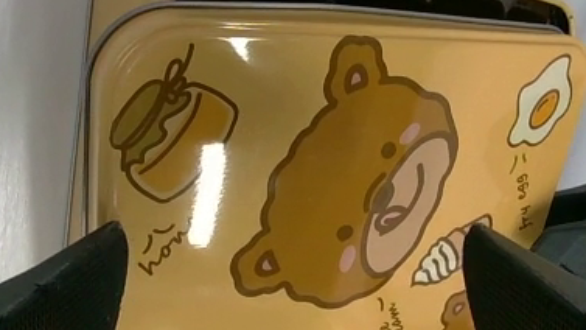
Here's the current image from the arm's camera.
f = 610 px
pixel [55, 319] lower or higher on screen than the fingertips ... lower
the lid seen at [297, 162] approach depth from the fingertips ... 3 cm
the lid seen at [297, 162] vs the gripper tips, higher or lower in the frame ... higher
